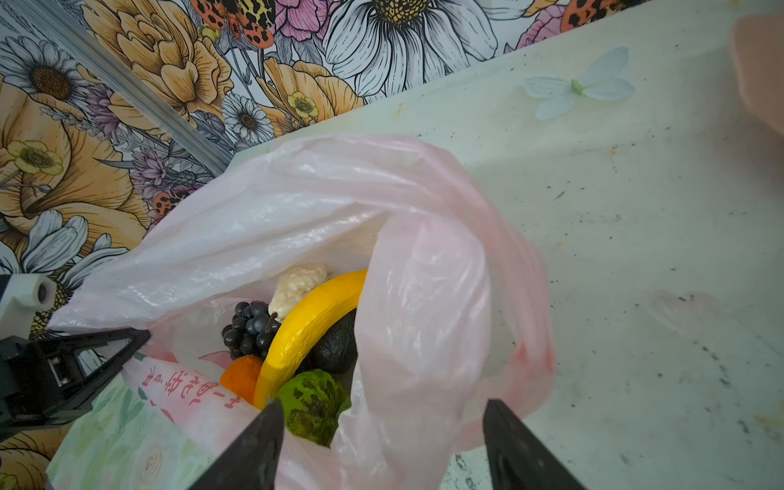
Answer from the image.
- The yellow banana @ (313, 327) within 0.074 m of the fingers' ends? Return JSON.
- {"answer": false}
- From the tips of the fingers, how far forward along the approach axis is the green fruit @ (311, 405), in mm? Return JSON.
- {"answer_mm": 96}
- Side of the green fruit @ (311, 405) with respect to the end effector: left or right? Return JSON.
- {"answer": "left"}
